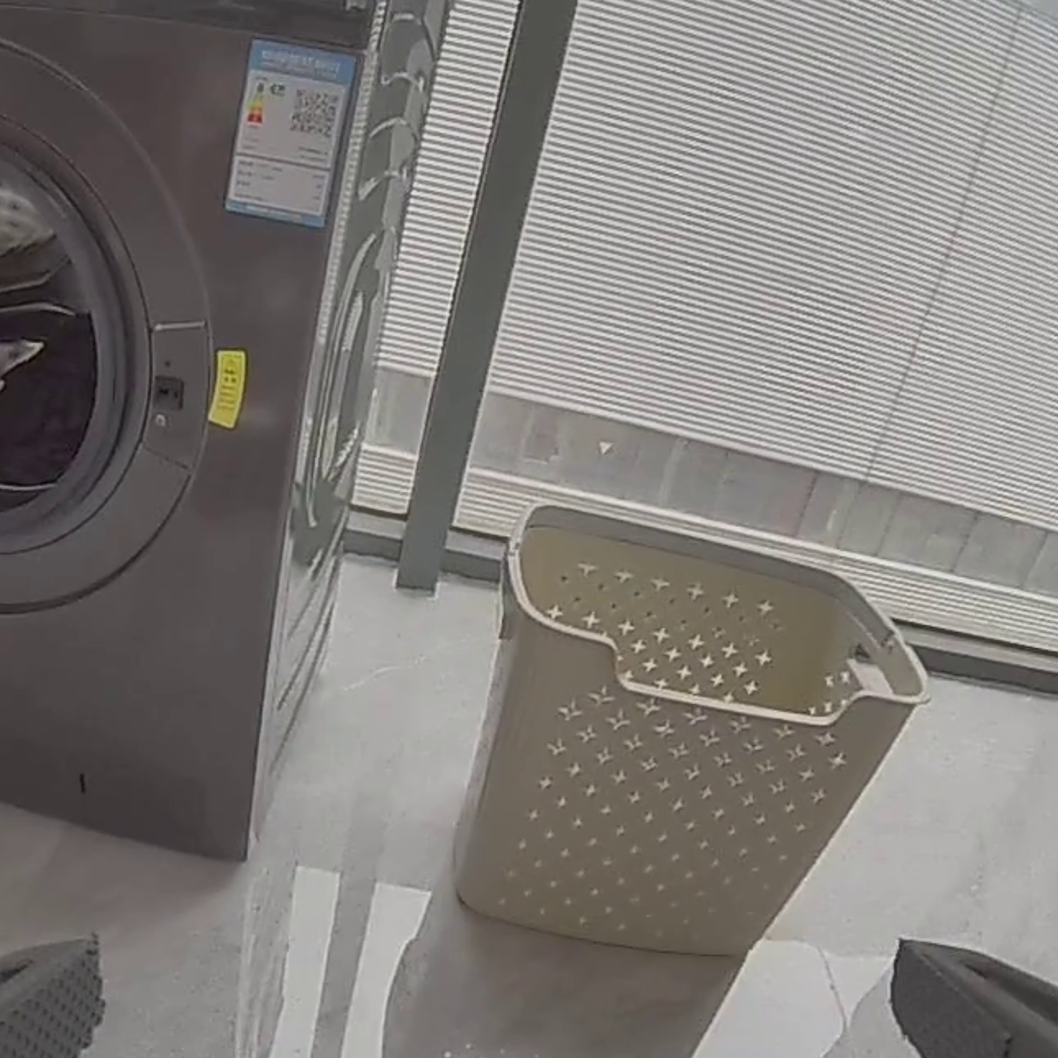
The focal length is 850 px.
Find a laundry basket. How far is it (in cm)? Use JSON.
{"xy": [696, 702], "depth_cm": 65.7}
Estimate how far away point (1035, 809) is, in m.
1.128
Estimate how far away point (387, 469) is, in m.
1.385
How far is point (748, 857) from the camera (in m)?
0.728
